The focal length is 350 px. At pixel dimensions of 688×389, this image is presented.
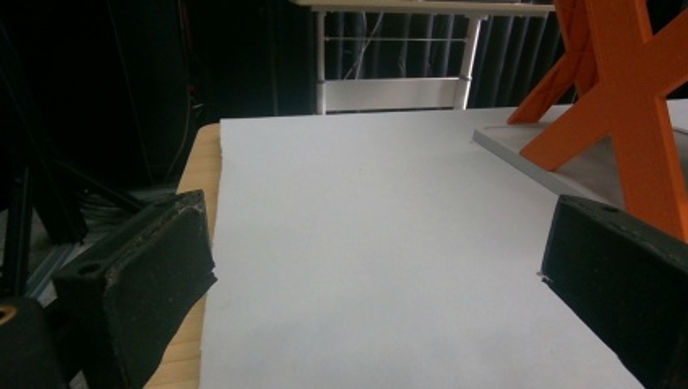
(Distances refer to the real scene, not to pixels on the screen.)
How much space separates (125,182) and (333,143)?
1.568 metres

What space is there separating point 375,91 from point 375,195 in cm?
140.9

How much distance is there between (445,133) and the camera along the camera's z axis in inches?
15.54

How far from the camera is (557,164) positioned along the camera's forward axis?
0.906 ft

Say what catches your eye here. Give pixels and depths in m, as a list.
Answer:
- orange leg (623, 104): 0.219 m

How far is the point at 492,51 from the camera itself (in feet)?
6.192

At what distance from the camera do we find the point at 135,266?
6.3cm

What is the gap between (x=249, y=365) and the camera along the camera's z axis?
0.470ft

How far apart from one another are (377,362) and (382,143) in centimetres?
25.2

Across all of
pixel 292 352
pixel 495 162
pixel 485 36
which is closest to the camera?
pixel 292 352

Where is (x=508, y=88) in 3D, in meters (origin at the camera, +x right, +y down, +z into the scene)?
(0.935, -0.607, 1.994)

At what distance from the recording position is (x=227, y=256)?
0.668 feet

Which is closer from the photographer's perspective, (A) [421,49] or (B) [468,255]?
(B) [468,255]

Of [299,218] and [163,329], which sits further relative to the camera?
[299,218]

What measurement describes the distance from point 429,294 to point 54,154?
1308 millimetres

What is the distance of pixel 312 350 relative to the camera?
15.0cm

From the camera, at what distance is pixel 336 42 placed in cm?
161.1

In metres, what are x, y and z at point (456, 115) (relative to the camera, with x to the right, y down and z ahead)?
(0.147, -0.104, 0.460)
